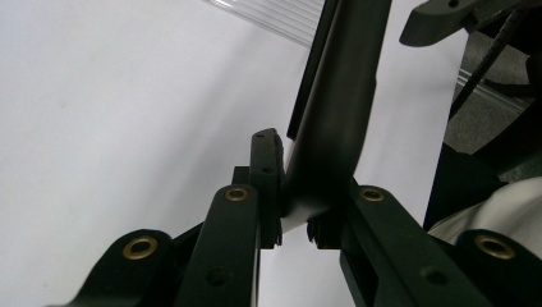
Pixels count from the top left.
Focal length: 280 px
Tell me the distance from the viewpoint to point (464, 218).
The depth is 14.0 inches.
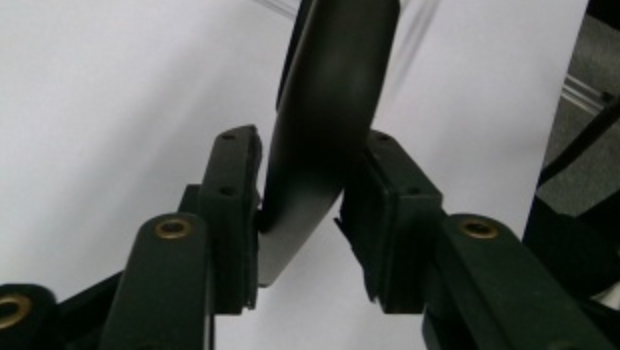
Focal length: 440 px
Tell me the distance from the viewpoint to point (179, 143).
The depth is 10.1 inches.
